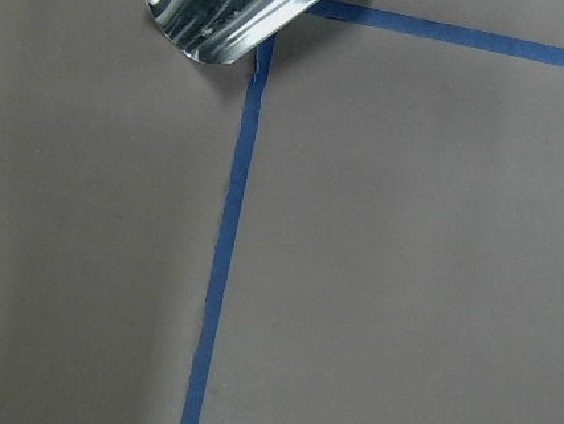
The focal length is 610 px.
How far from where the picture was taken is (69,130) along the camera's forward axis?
1.125 feet

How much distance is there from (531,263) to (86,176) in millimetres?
258

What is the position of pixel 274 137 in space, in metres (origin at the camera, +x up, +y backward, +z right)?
(0.042, -0.345, -0.004)

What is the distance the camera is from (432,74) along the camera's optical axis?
34.4cm

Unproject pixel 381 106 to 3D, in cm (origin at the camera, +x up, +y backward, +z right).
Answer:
(6.0, -34.5, 5.7)

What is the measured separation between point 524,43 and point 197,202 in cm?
20.7

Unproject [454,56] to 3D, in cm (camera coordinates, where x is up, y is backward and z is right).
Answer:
(8.9, -34.3, 9.8)

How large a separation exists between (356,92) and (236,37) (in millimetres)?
74

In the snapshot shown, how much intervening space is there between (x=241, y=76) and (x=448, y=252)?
155 millimetres

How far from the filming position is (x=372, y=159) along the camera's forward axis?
347 millimetres

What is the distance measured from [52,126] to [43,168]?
2.4 centimetres

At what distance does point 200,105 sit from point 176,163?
0.116 feet

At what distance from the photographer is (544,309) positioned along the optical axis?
1.162 feet

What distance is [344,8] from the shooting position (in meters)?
0.340

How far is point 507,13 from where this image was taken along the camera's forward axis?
34.2 cm

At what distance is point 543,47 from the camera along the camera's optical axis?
344 mm

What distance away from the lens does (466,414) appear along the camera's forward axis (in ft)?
1.173

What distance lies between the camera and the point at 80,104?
0.342 metres
